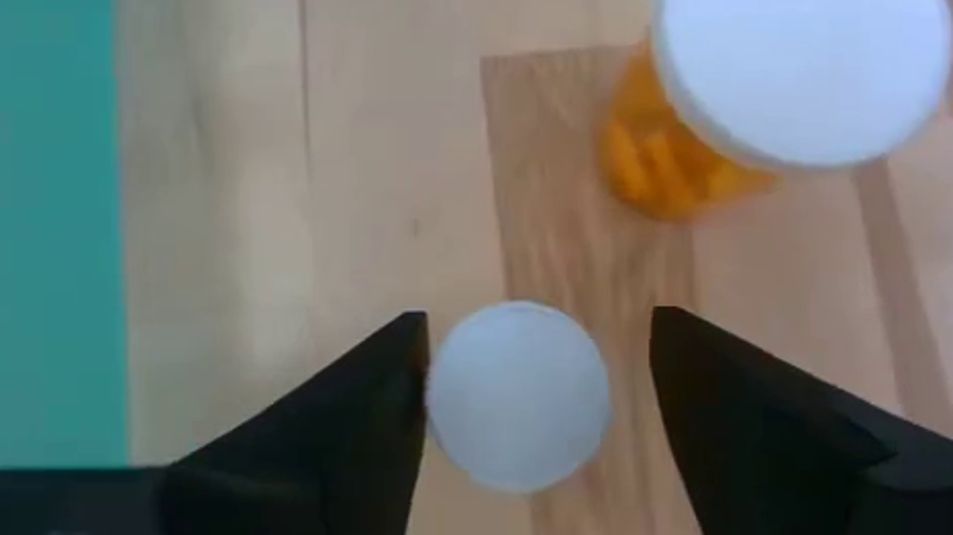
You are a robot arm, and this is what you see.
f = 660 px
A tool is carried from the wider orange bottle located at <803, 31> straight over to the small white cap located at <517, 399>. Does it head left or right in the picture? left
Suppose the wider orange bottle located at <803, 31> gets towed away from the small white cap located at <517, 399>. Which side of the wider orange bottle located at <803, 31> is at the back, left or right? left
